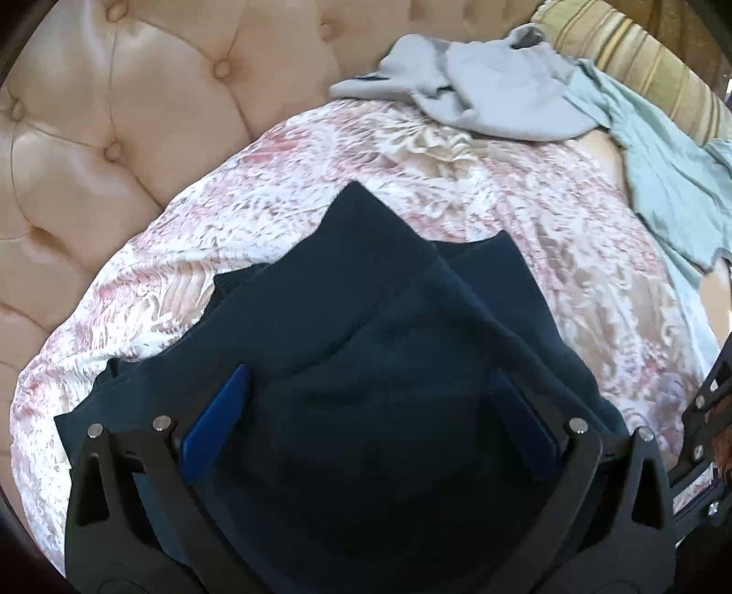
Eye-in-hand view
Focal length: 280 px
(1) What's the camera's distance to the surface at (461, 152)?
Solution: Looks like 218 mm.
(2) If I'm looking through this camera, how far away is the surface at (374, 180)?
Solution: It's 216 mm away.
(3) Is the surface at (422, 119) or is the surface at (341, 402) the farther one from the camera?
Solution: The surface at (422, 119), it's more distant.
(4) Depth check: is the surface at (567, 144) in front of the surface at (347, 88) from the camera's point of view?
Solution: Yes.
(5) Could you estimate how far the surface at (177, 181) is from the camera?
Solution: Around 243 mm.
